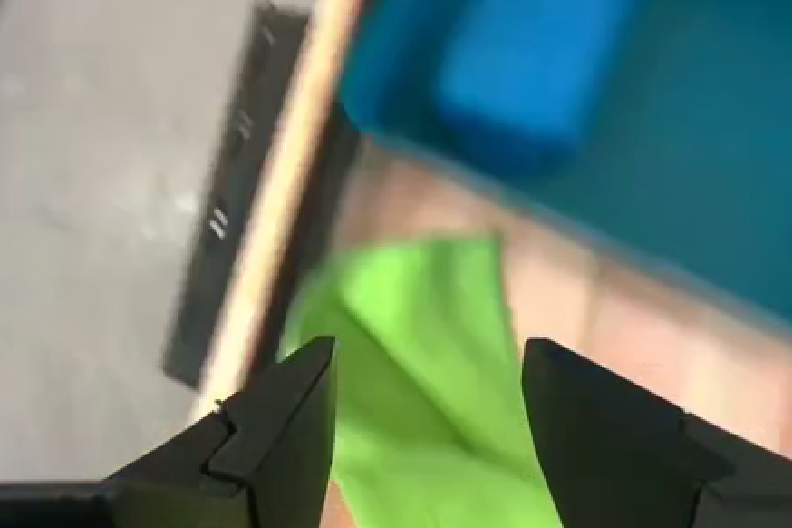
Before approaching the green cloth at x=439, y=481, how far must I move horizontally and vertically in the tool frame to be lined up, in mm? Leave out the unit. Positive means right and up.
(16, -124)
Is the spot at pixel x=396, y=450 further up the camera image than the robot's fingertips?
no
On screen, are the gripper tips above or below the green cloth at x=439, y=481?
above
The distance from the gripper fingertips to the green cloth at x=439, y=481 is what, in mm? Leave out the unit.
168
